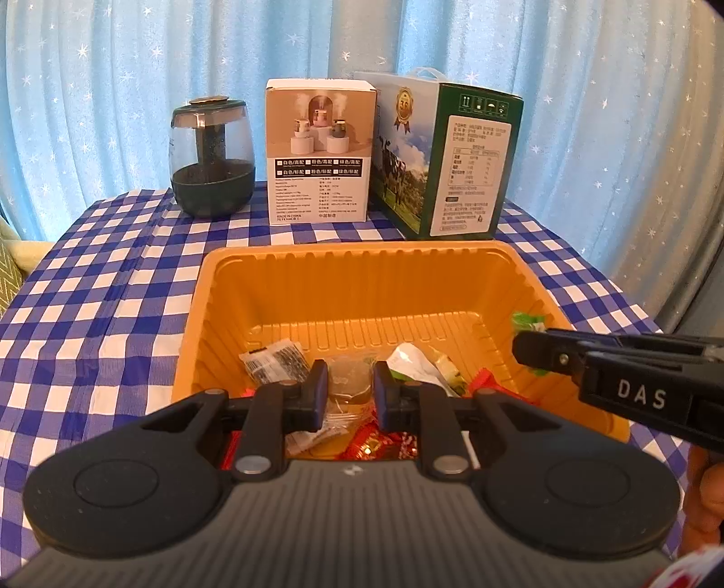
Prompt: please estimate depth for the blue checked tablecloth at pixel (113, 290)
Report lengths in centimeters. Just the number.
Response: 30.5

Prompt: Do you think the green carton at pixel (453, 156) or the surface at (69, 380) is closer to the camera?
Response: surface at (69, 380)

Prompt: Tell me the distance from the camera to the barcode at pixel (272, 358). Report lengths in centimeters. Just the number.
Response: 23.7

